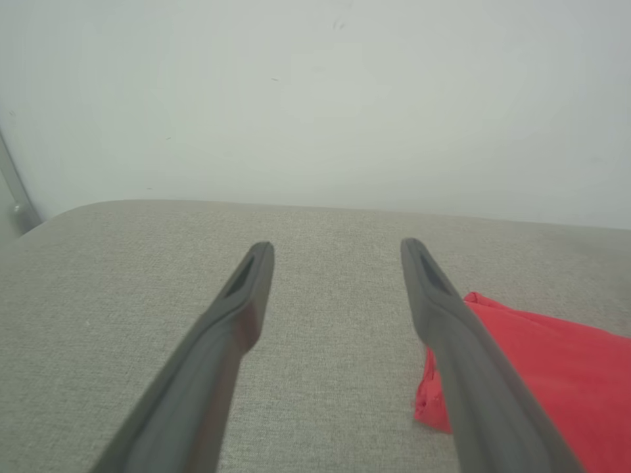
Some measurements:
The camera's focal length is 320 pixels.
How far away from the viewer does the spot at pixel (x=98, y=429) sit? Report lengths in cm. Use a full sentence.
Answer: The distance between the camera and the spot at pixel (x=98, y=429) comes out to 22.0 centimetres.
How far does the camera sit from the spot at pixel (x=446, y=326)? Report lengths in cm. Tell me briefly.
Answer: The spot at pixel (x=446, y=326) sits 7.0 centimetres from the camera.
Depth comparison between the spot at pixel (x=369, y=240) and the spot at pixel (x=339, y=173): which is farther? Answer in a sentence.
Answer: Between the spot at pixel (x=369, y=240) and the spot at pixel (x=339, y=173), the object deeper in the scene is the spot at pixel (x=339, y=173).
How far away from the viewer does the spot at pixel (x=332, y=441) sit? Report lengths in cm. Answer in a sentence.
Answer: The distance from the camera to the spot at pixel (x=332, y=441) is 21.1 centimetres.
i need the depth for the spot at pixel (x=465, y=205)
Report lengths in cm. Answer in a sentence.
Answer: The picture puts the spot at pixel (x=465, y=205) at a depth of 66.8 centimetres.
I'd like to know the distance between the spot at pixel (x=332, y=441) and the spot at pixel (x=465, y=205). Report lengths in cm. Answer in a sentence.
Answer: The vector from the spot at pixel (x=332, y=441) to the spot at pixel (x=465, y=205) has a length of 59.0 centimetres.
